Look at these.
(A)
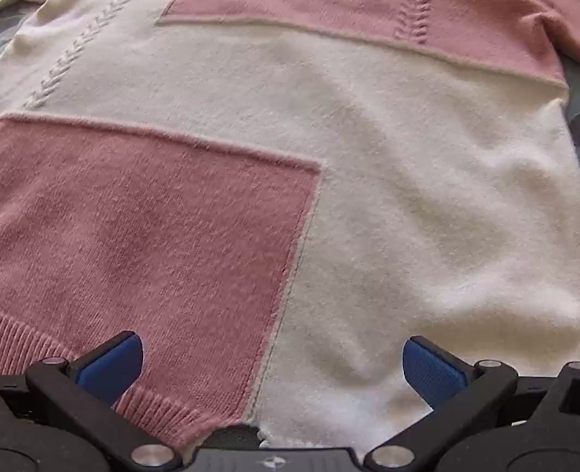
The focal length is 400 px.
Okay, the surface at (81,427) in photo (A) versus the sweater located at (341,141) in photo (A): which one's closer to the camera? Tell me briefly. Looks like the surface at (81,427) in photo (A).
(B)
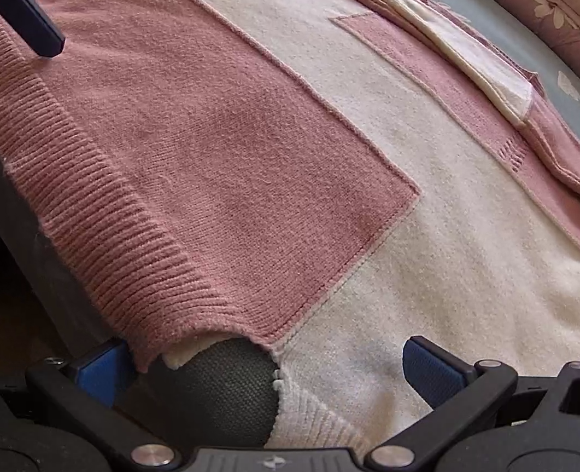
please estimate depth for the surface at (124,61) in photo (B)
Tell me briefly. Estimated at 0.193m.
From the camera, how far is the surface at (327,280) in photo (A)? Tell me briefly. 0.175m.
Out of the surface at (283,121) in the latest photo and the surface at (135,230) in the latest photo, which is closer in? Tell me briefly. It's the surface at (135,230) in the latest photo.
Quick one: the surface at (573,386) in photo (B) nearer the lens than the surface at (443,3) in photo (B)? yes
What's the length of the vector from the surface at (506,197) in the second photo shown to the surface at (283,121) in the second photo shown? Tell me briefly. It comes to 0.162m.
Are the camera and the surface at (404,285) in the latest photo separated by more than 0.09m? yes
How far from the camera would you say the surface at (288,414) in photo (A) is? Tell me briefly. Roughly 0.154m from the viewpoint.
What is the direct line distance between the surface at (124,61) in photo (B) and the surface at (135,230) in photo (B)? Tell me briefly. Looks like 0.110m.
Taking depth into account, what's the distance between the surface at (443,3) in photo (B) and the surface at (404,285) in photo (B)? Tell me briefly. Looks like 0.509m.
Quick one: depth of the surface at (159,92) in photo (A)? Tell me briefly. I'd estimate 0.225m.
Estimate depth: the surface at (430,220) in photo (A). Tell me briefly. The surface at (430,220) in photo (A) sits about 0.183m away.
